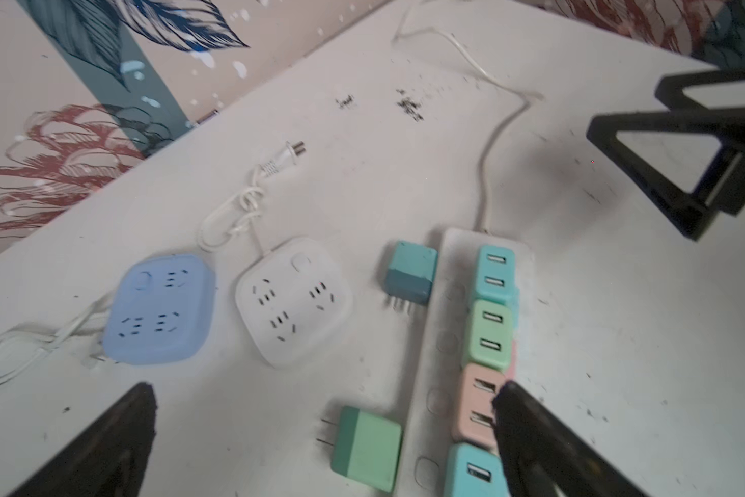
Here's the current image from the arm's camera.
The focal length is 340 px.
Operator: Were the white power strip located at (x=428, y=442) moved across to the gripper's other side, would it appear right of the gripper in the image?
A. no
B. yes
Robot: A
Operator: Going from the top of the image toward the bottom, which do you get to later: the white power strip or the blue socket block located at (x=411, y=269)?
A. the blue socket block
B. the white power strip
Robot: B
